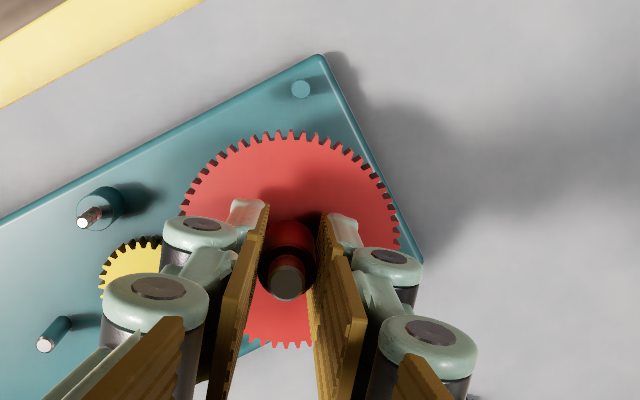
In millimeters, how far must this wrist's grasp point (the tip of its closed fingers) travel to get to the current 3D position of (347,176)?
46

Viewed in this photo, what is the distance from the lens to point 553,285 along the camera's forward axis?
308mm

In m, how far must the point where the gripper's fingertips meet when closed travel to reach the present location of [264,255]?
0.009

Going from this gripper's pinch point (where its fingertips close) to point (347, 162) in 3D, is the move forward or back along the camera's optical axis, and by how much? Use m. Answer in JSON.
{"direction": "forward", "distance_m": 0.024}

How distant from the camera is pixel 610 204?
0.30 meters

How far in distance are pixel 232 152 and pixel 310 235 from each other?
0.138 feet

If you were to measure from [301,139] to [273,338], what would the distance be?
80mm

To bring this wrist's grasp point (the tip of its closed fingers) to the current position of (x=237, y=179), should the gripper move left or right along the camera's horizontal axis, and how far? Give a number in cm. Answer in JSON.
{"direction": "left", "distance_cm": 2.0}

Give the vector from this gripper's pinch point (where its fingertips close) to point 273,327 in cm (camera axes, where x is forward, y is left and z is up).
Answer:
(3.8, 0.8, -2.7)

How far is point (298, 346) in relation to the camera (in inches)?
9.39

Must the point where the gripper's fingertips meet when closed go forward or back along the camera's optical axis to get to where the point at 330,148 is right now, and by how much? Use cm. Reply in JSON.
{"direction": "forward", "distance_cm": 2.3}

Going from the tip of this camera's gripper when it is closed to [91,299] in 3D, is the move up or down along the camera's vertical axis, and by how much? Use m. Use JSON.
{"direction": "down", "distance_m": 0.023}

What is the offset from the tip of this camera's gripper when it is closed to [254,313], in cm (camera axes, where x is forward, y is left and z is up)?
(3.6, 1.5, -2.1)

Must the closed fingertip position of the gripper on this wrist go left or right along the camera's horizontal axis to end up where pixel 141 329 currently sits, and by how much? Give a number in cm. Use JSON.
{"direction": "left", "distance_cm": 2.3}

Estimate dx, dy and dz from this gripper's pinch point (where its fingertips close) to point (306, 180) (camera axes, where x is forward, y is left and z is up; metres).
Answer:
(0.025, -0.006, 0.031)

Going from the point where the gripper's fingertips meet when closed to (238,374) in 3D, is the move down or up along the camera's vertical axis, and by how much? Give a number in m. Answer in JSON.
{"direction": "down", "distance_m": 0.067}

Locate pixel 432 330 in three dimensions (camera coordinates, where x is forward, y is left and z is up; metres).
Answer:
(0.128, -0.024, -0.028)

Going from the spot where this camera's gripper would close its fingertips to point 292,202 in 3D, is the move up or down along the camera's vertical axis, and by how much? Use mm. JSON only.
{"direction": "up", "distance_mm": 22}

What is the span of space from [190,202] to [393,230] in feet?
0.26

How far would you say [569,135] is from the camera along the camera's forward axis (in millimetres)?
291
